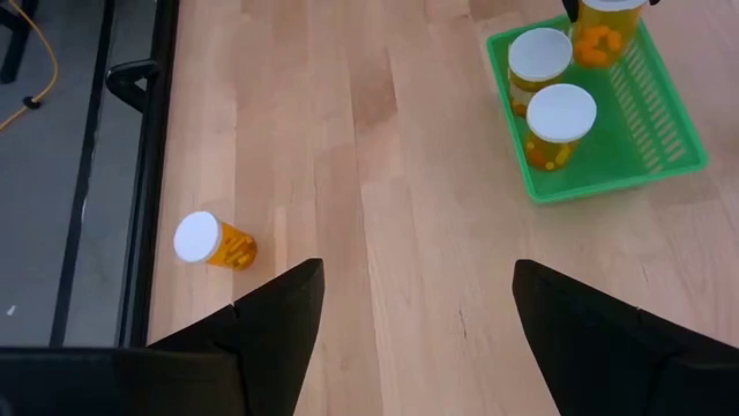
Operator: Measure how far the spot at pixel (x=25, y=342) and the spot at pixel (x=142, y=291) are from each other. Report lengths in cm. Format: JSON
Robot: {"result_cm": 175.2}
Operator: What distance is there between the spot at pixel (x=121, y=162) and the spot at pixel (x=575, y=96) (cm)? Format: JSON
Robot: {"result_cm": 199.3}
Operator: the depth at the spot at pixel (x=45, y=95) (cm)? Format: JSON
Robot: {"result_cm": 206.0}
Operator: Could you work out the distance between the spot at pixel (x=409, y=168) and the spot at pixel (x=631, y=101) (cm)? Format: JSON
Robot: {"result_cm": 19.4}
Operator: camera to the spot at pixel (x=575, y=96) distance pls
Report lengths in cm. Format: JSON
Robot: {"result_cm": 27.0}
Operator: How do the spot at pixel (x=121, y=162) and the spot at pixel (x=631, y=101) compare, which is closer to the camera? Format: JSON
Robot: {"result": "spot at pixel (x=631, y=101)"}
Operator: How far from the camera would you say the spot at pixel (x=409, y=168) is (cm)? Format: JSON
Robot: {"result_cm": 36.2}
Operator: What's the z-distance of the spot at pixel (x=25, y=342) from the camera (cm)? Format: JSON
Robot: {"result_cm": 155.6}
